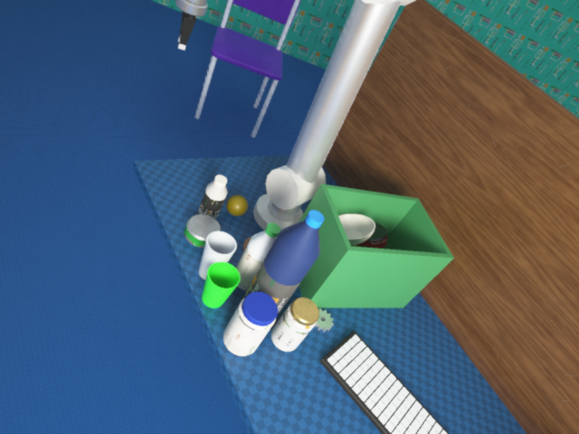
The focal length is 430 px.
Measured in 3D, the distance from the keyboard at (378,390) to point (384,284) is 0.239 m.
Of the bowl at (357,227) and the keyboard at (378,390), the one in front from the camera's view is the keyboard.
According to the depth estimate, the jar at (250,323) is 0.796 m from the camera.
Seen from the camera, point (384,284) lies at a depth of 1.029 m.
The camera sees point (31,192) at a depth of 1.870 m.
